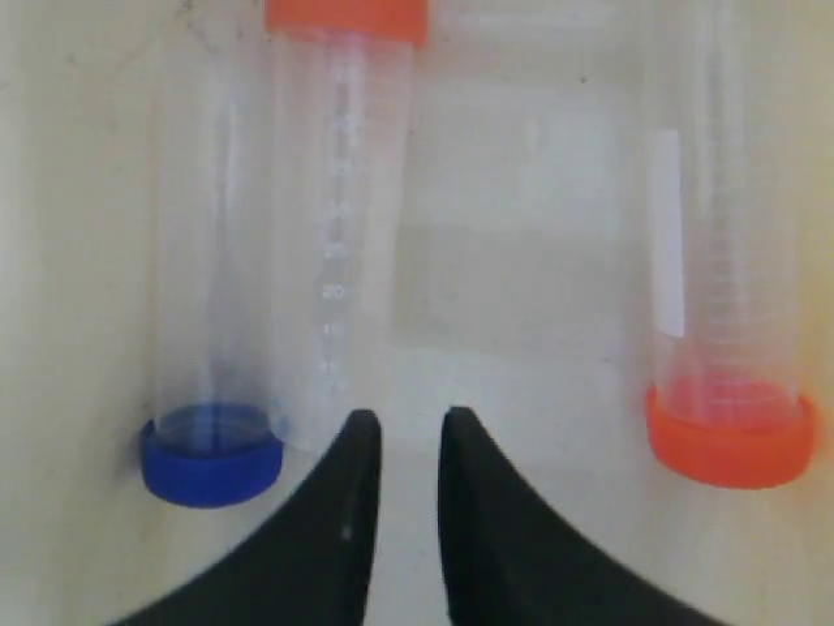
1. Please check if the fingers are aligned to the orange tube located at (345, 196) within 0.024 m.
no
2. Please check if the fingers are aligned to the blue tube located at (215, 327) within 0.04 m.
no
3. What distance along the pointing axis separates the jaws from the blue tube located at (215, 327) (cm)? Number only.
5.8
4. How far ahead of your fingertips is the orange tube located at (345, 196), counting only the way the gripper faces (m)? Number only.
0.061
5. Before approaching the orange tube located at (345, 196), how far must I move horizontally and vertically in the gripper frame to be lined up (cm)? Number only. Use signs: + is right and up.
[-1.6, 3.6]
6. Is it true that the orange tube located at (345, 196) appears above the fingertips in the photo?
yes
